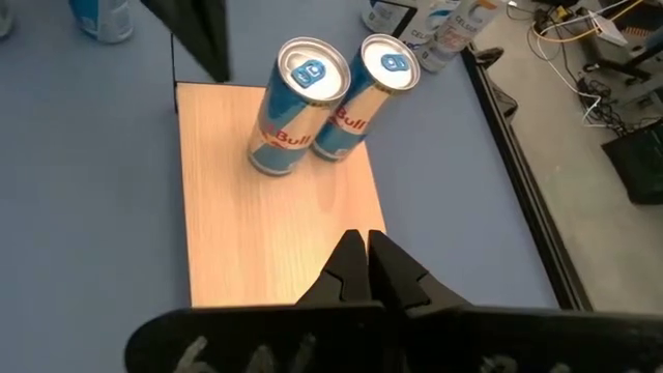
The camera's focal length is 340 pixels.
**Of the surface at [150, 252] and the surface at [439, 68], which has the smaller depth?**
the surface at [150, 252]

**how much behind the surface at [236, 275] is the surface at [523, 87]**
1.847m

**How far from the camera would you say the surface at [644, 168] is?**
2.046m

